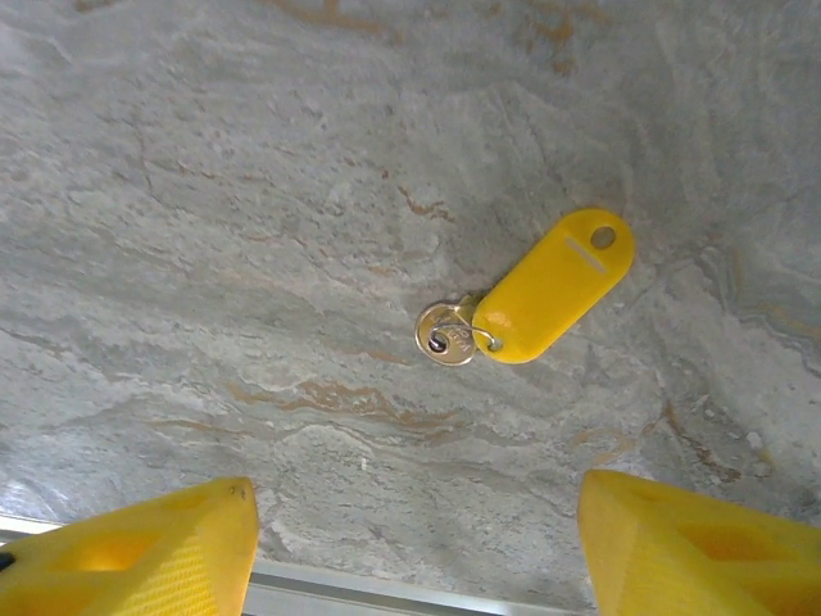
Q1. What size is the yellow tag at [554, 285] along its longest edge, in cm? A rough figure will do.
A1. 5 centimeters

Q2. Find the true width of the yellow tag at [554, 285]. I need it in cm. A rough figure will do.
A2. 2 centimeters

Q3. What is the true 3D distance from the yellow tag at [554, 285] to the small silvery key at [445, 334], in cm? A rough figure will do.
A3. 3 centimeters

